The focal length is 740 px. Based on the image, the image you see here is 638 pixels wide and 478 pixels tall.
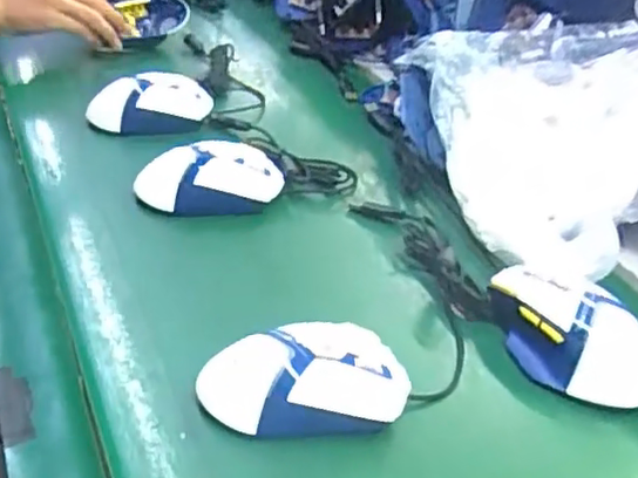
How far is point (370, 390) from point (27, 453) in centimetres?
20.1

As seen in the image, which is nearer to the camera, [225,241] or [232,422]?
[232,422]

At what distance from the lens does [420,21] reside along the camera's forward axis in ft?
2.984

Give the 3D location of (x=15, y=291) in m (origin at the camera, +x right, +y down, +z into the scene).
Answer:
(-0.226, 0.039, 0.524)

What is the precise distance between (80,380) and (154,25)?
0.663m

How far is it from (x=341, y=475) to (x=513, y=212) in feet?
0.976

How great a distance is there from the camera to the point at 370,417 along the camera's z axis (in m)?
0.436

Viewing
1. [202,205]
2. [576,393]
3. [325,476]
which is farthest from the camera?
[202,205]

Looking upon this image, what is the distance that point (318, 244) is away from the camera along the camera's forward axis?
0.646 m

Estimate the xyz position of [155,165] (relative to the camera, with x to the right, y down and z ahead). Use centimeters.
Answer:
(-14.4, -6.5, 63.9)

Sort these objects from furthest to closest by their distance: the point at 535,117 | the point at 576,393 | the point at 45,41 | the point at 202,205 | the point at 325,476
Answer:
the point at 45,41, the point at 535,117, the point at 202,205, the point at 576,393, the point at 325,476

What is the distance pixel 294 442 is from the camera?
43.5 centimetres

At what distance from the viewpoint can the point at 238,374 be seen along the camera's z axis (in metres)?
0.437

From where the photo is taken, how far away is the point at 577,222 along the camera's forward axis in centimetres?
62.3

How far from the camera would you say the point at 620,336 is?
1.626ft

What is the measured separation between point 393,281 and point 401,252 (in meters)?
0.032

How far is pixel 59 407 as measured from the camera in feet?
1.402

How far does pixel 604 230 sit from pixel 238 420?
0.343 m

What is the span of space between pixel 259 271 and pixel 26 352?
23.0cm

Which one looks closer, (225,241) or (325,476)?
(325,476)

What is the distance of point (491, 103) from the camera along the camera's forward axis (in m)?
0.704

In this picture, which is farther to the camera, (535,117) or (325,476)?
(535,117)

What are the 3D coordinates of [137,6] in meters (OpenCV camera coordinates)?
(-0.247, -0.318, 0.993)
